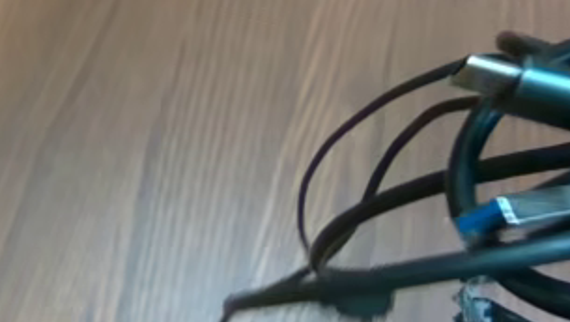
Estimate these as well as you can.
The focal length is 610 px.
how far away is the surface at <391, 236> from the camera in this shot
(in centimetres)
About 52.2 cm
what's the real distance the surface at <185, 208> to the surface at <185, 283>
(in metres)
About 0.064 m
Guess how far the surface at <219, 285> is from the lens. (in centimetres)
About 50.5 cm
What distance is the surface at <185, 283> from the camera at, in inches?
About 19.9 in
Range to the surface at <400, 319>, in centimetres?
About 49.8 cm
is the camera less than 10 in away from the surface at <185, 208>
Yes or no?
No
